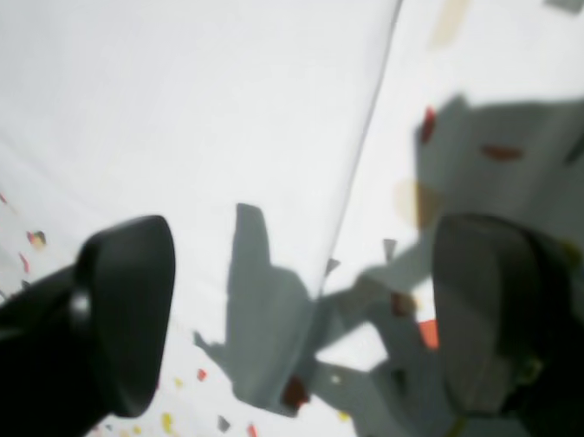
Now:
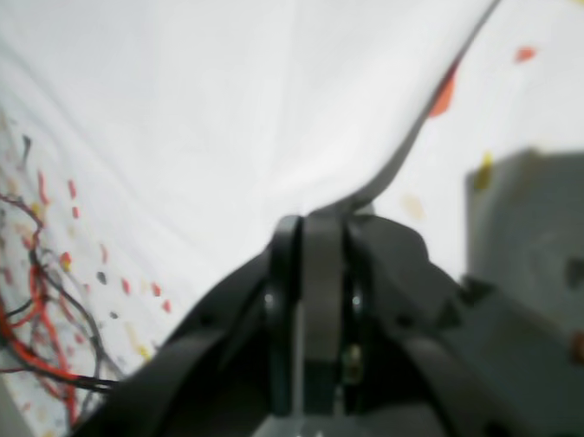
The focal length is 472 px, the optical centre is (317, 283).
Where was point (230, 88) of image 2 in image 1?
[114, 108]
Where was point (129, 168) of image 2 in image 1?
[35, 182]
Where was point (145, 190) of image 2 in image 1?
[53, 202]
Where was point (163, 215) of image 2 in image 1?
[73, 222]
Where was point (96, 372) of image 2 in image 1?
hidden
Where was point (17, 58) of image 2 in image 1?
out of view
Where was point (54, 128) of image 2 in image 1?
out of view
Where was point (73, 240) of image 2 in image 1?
out of view
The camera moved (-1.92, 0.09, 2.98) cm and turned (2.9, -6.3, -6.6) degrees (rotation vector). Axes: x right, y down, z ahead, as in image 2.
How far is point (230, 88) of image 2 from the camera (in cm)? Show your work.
In image 1: (114, 108)
Lens distortion: small
Without the rotation = (114, 108) rotated by (-2.9, 6.3, 6.6) degrees = (194, 123)
Disparity in x = 194 − 230 = -36 px
Pixels from centre = 194 − 317 = -123 px
Depth = (focal length × move right − pixels from centre × move ahead) / disparity = (472 × (-1.92) − (-123) × 2.98) / (-36) = (-906.24 − (-366.54)) / (-36) = -539.7 / (-36) = 15.0 cm
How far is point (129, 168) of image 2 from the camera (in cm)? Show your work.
In image 1: (35, 182)
Lens distortion: small
Without the rotation = (35, 182) rotated by (-2.9, 6.3, 6.6) degrees = (115, 185)
Disparity in y = 185 − 168 = 17 px
Pixels from centre = 185 − 283 = -98 px
Depth = (focal length × move down − pixels from centre × move ahead) / disparity = (472 × 0.09 − (-98) × 2.98) / 17 = (42.48 − (-292.04)) / 17 = 334.52 / 17 = 19.7 cm
